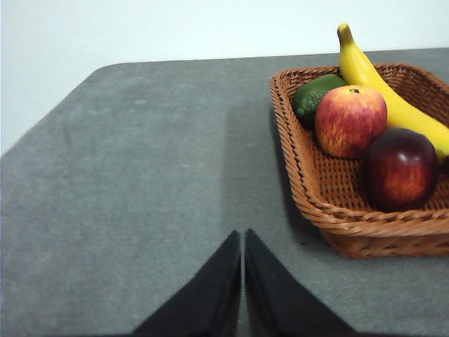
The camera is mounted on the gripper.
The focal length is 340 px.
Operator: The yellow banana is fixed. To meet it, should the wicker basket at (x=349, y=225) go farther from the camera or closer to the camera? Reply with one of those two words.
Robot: Farther.
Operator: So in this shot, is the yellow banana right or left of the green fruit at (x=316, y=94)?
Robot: Right.
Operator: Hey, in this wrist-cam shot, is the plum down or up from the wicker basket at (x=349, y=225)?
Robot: Up.
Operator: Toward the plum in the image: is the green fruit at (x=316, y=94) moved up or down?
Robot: Down.
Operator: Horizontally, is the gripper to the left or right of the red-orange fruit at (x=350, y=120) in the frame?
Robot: Left.
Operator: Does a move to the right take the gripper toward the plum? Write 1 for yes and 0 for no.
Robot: 1
